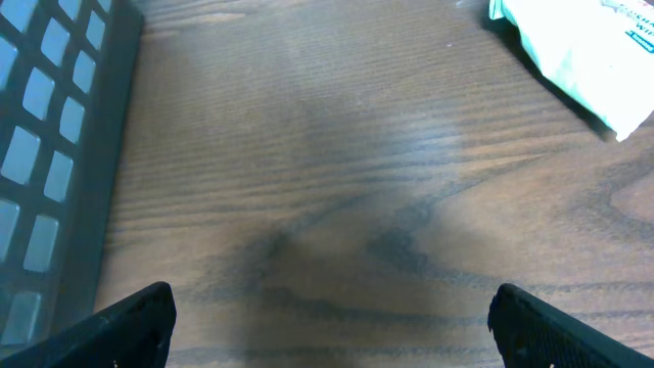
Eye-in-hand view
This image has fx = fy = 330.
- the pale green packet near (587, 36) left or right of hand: Right
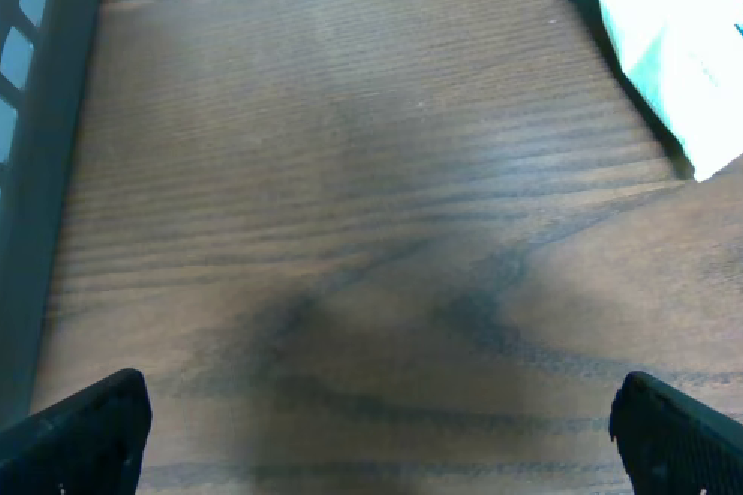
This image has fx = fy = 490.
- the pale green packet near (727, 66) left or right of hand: Right
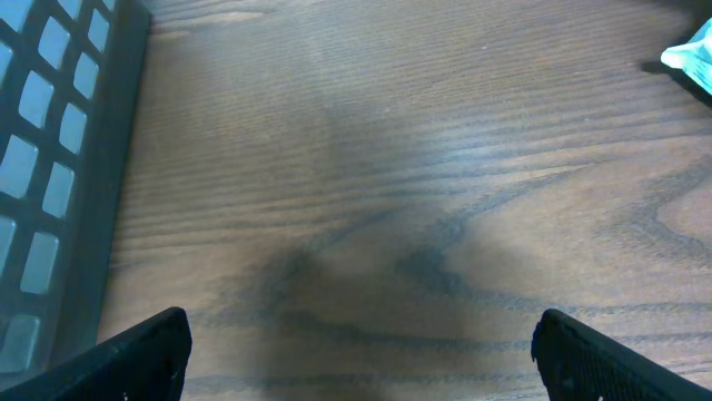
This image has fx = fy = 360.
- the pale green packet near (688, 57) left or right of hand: Right
